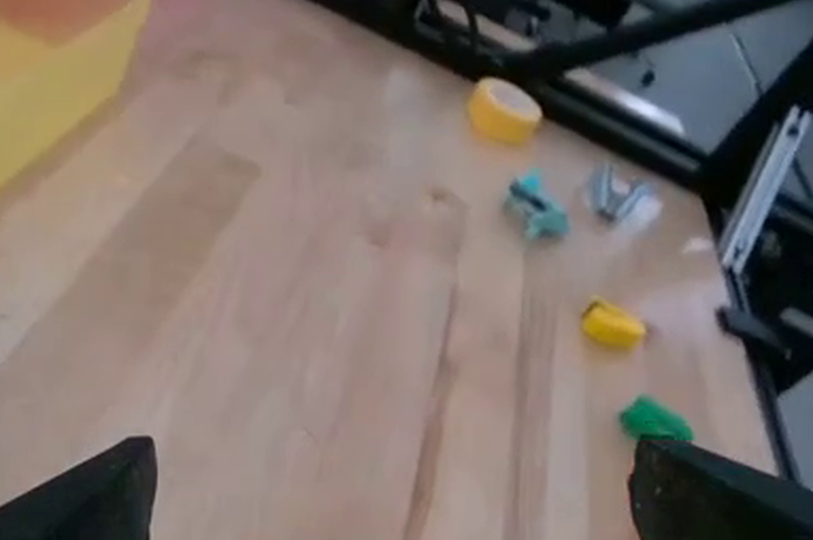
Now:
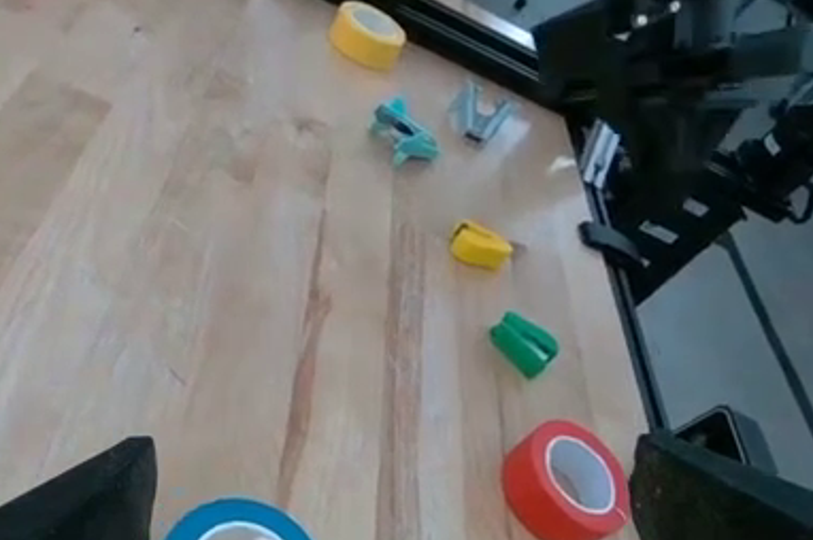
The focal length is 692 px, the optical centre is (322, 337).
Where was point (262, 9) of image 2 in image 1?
[403, 84]
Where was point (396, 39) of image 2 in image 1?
[532, 115]
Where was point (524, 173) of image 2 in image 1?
[659, 253]
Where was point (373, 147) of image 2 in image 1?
[506, 221]
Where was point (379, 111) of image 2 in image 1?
[514, 185]
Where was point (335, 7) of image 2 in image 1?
[473, 84]
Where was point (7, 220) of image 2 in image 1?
[165, 272]
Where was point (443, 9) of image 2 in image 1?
[580, 87]
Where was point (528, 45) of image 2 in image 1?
[665, 125]
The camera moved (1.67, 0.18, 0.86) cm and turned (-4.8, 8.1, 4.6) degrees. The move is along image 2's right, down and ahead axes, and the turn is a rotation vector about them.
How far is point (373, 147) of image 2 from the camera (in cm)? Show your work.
Same point in image 1: (506, 221)
Lens distortion: small
With the camera's turn undone = (506, 221) rotated by (4.8, -8.1, -4.6) degrees = (395, 154)
Disparity in x = 395 - 373 = 22 px
Pixels from centre = 395 - 322 = 73 px
Depth = (focal length * move right - pixels from centre * move ahead) / disparity = (692 * 1.67 - 73 * 0.86) / 22 = (1155.64 - 62.78) / 22 = 1092.86 / 22 = 49.7 cm
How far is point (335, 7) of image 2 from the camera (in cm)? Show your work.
Same point in image 1: (473, 84)
Lens distortion: small
With the camera's turn undone = (473, 84) rotated by (4.8, -8.1, -4.6) degrees = (353, 14)
Disparity in x = 353 - 335 = 18 px
Pixels from centre = 353 - 322 = 31 px
Depth = (focal length * move right - pixels from centre * move ahead) / disparity = (692 * 1.67 - 31 * 0.86) / 18 = (1155.64 - 26.66) / 18 = 1128.98 / 18 = 62.7 cm
